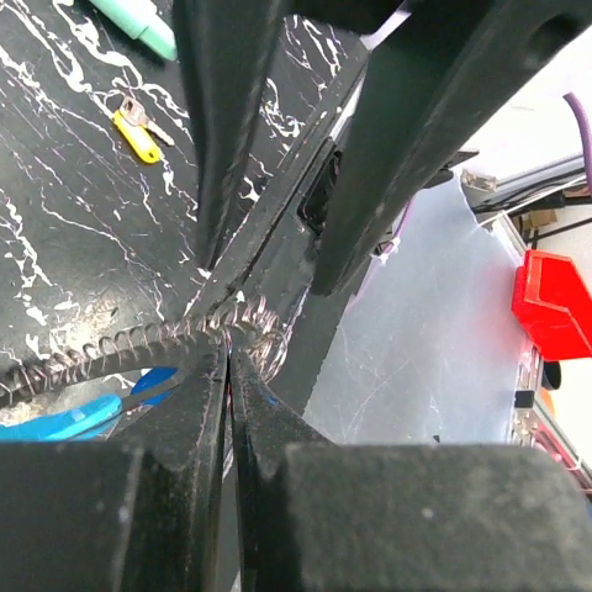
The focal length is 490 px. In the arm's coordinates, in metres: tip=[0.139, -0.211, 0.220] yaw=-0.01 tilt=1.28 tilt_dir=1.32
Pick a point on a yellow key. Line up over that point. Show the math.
Yellow key: pixel (137, 136)
Spot straight below the gripper: (27, 407)
Error right in the picture ≈ 0.052 m
Error up in the picture ≈ 0.217 m
Picture right, in the arm's axes = (cos(yaw), sin(yaw)) = (cos(-0.01), sin(-0.01)) = (1.000, -0.010)
Picture up, in the arm's axes = (-sin(yaw), cos(yaw)) = (0.010, 1.000)
Move = error right · picture right + error up · picture up = 0.052 · (1.000, -0.010) + 0.217 · (0.010, 1.000) = (0.054, 0.216) m
Target = tip + move = (0.139, -0.211) + (0.054, 0.216) = (0.193, 0.005) m
Distance to move = √(0.054² + 0.216²) = 0.223 m
Lined up before moving (within 0.02 m)? 0.223 ≥ 0.02, so no
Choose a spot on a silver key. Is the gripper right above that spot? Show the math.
Silver key: pixel (132, 110)
Spot straight below the gripper: (27, 407)
Error right in the picture ≈ 0.046 m
Error up in the picture ≈ 0.239 m
Picture right, in the arm's axes = (cos(yaw), sin(yaw)) = (cos(-0.01), sin(-0.01)) = (1.000, -0.010)
Picture up, in the arm's axes = (-sin(yaw), cos(yaw)) = (0.010, 1.000)
Move = error right · picture right + error up · picture up = 0.046 · (1.000, -0.010) + 0.239 · (0.010, 1.000) = (0.048, 0.239) m
Target = tip + move = (0.139, -0.211) + (0.048, 0.239) = (0.187, 0.028) m
Distance to move = √(0.048² + 0.239²) = 0.244 m
Lined up (within 0.02 m)? 0.244 ≥ 0.02, so no
